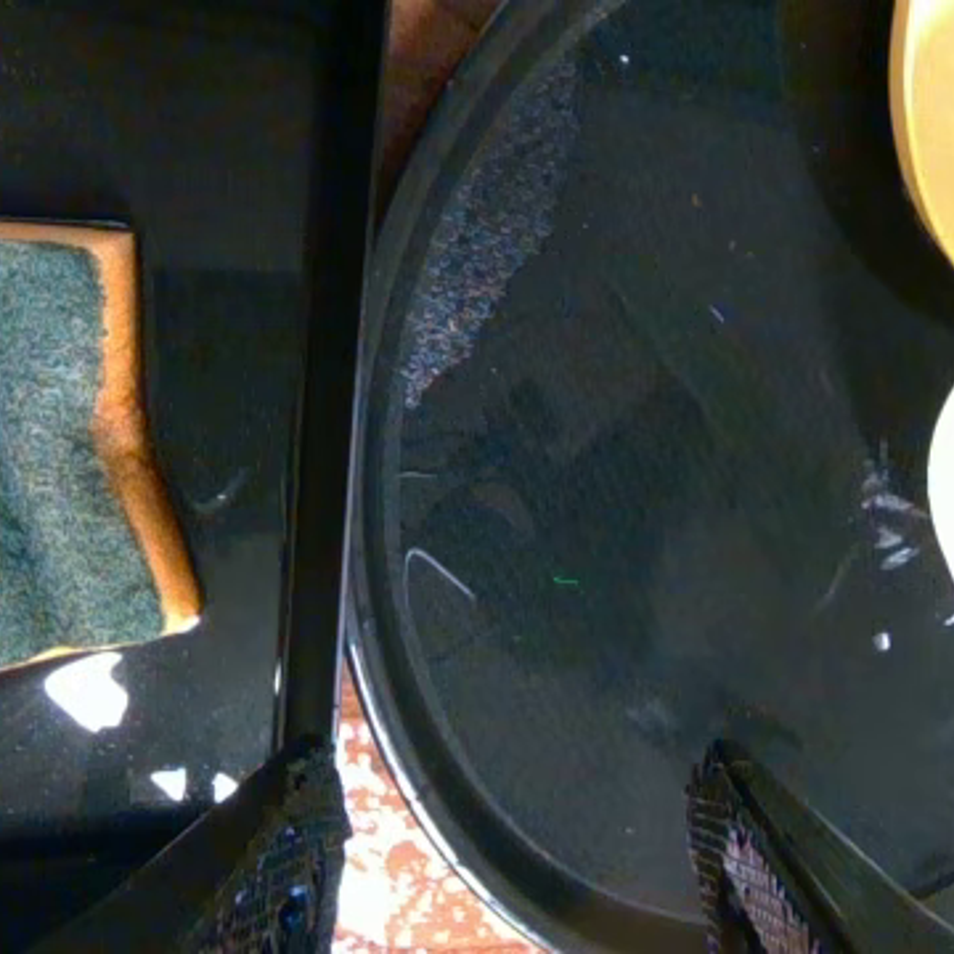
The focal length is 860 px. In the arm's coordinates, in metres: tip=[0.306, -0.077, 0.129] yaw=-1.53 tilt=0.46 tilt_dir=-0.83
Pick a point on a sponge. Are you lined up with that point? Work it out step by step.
Sponge: pixel (22, 435)
Spot straight below the gripper: (330, 530)
Offset right in the image ≈ -0.063 m
Offset up in the image ≈ 0.028 m
Image right, in the arm's axes = (cos(yaw), sin(yaw)) = (cos(-1.53), sin(-1.53)) = (0.041, -0.999)
Image up, in the arm's axes = (-sin(yaw), cos(yaw)) = (0.999, 0.041)
Move = offset right × image right + offset up × image up = -0.063 × (0.041, -0.999) + 0.028 × (0.999, 0.041) = (0.025, 0.064) m
Target = tip + move = (0.306, -0.077) + (0.025, 0.064) = (0.331, -0.013) m
Distance to move = √(0.025² + 0.064²) = 0.069 m
Lined up (within 0.02 m)? 0.069 ≥ 0.02, so no
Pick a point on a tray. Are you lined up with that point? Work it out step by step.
Tray: pixel (645, 531)
Spot straight below the gripper: (330, 530)
Offset right in the image ≈ 0.092 m
Offset up in the image ≈ -0.009 m
Image right, in the arm's axes = (cos(yaw), sin(yaw)) = (cos(-1.53), sin(-1.53)) = (0.041, -0.999)
Image up, in the arm's axes = (-sin(yaw), cos(yaw)) = (0.999, 0.041)
Move = offset right × image right + offset up × image up = 0.092 × (0.041, -0.999) + (-0.009) × (0.999, 0.041) = (-0.005, -0.092) m
Target = tip + move = (0.306, -0.077) + (-0.005, -0.092) = (0.301, -0.169) m
Distance to move = √((-0.005)² + (-0.092)²) = 0.092 m
Lined up (within 0.02 m)? 0.092 ≥ 0.02, so no
